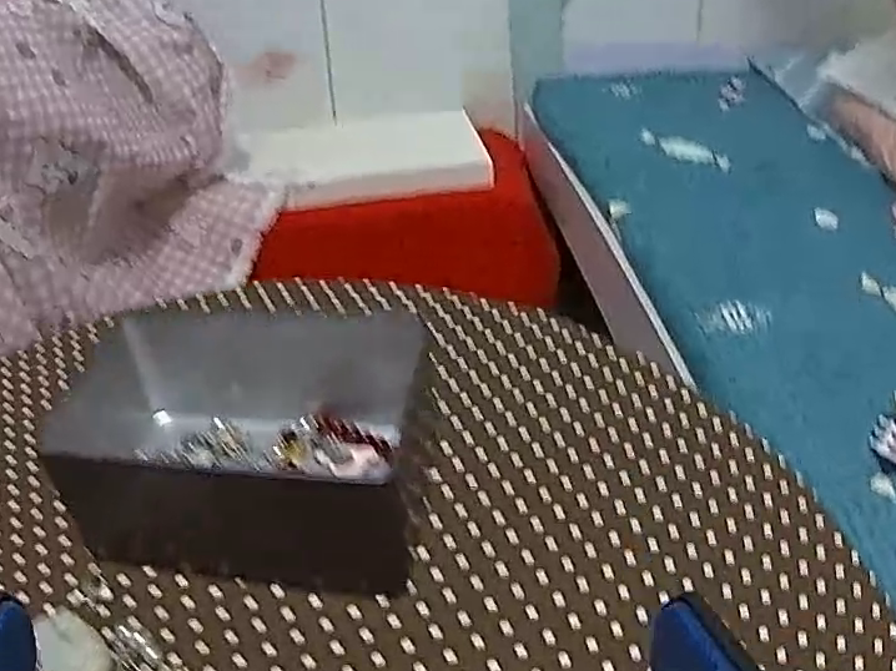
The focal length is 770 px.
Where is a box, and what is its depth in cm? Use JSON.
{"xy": [171, 374], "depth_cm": 36.4}
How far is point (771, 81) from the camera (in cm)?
135.2
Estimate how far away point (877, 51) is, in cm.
102.8
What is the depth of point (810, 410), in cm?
69.6
